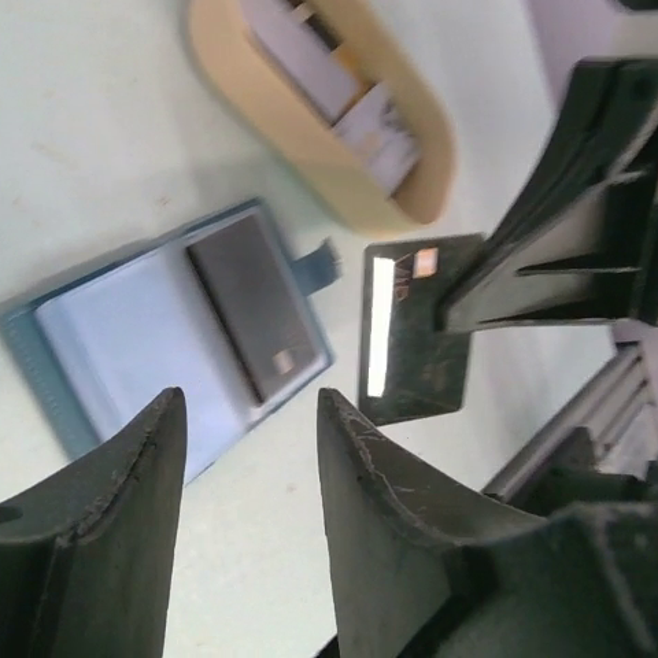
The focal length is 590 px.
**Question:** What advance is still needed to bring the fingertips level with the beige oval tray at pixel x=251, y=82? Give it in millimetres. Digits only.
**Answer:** 200

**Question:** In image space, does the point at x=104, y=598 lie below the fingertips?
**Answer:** yes

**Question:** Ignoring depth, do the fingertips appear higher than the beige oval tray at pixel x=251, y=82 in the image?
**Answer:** no

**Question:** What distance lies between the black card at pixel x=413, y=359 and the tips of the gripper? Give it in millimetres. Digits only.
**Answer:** 124

